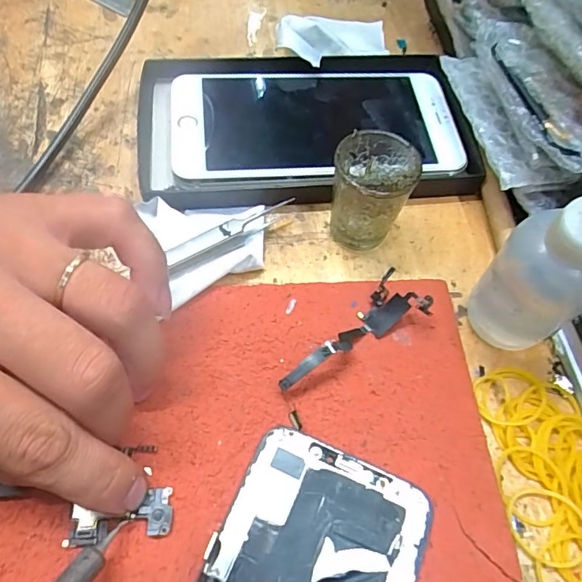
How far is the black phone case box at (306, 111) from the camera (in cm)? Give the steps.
Endpoints: (137, 138), (471, 127)
Physical span: about 18.1 cm
Span in pixels = sqrt((471 - 137)^2 + (138 - 127)^2) = 334 px
Focal length: about 480 px
Depth = focal length * physical span / span in pixels = 480 * 18.1 / 334 = 26.0 cm
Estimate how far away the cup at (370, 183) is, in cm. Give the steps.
Endpoints: (370, 130), (370, 249)
Physical span: about 5.4 cm
Span in pixels = 249 - 130 = 119 px
Depth = focal length * physical span / span in pixels = 480 * 5.4 / 119 = 21.8 cm
